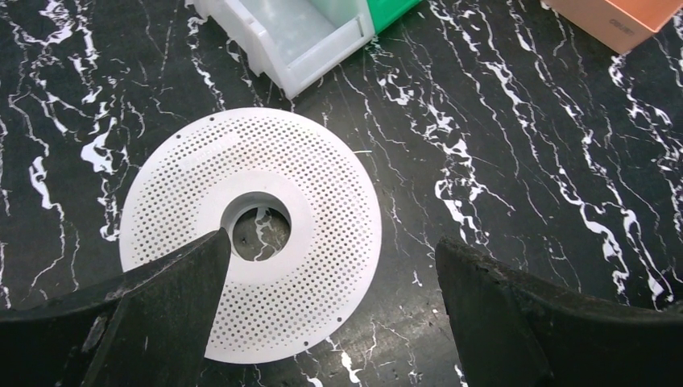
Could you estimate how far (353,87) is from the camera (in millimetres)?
383

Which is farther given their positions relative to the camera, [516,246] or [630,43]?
[630,43]

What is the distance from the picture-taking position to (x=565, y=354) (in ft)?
0.212

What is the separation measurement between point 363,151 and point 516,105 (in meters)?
0.196

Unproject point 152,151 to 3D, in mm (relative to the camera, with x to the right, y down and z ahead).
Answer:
(-179, -45, 339)

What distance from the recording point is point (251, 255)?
328 millimetres

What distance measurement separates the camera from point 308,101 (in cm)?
37.2

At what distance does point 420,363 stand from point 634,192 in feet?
1.048

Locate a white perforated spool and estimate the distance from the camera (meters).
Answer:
(322, 177), 0.286 meters

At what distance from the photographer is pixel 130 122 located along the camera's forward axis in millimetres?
343

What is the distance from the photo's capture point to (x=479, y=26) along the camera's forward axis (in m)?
0.425

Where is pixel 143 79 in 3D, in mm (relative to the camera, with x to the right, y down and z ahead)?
(-197, -121, 355)

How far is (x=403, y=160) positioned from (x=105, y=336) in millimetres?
331

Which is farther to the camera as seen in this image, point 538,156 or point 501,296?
point 538,156

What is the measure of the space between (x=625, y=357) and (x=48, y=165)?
41.8 cm

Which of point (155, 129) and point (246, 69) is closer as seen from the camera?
point (155, 129)

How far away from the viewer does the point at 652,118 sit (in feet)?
1.396

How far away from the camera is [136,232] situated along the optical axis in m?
0.256
